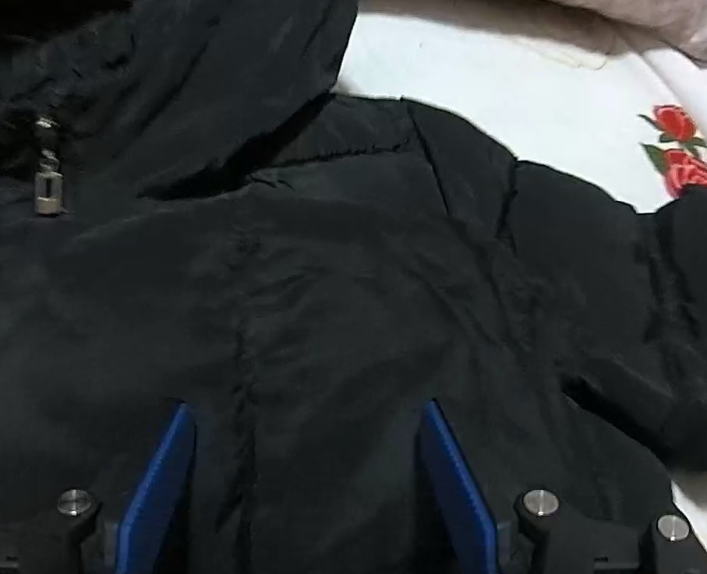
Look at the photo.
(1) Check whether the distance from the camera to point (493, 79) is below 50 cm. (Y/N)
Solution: Y.
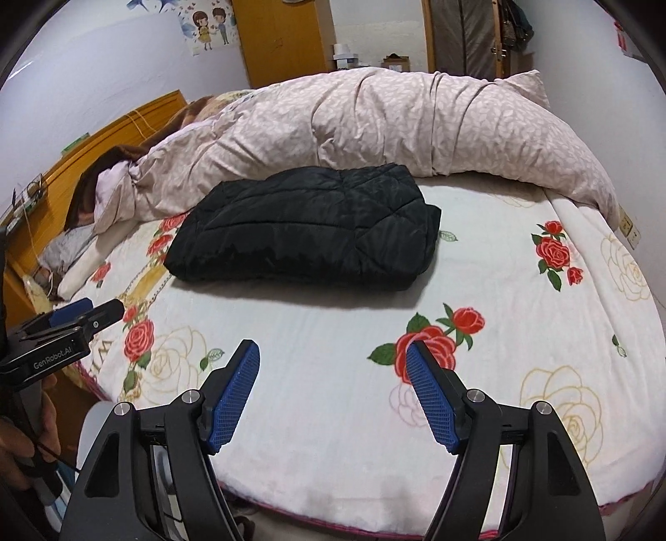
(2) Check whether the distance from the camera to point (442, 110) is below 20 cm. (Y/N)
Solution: N.
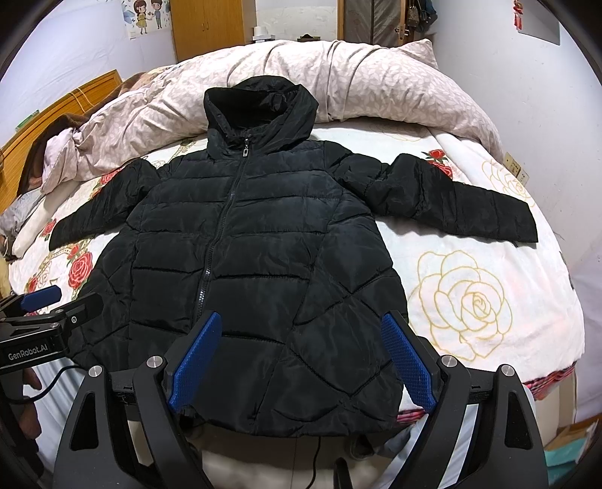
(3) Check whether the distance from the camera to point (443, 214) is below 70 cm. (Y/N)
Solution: Y.
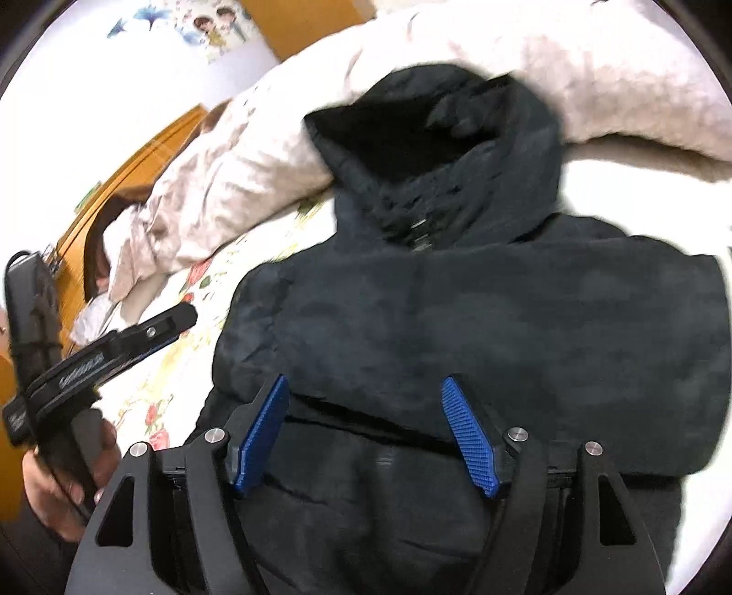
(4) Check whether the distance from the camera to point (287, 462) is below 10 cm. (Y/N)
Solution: N.
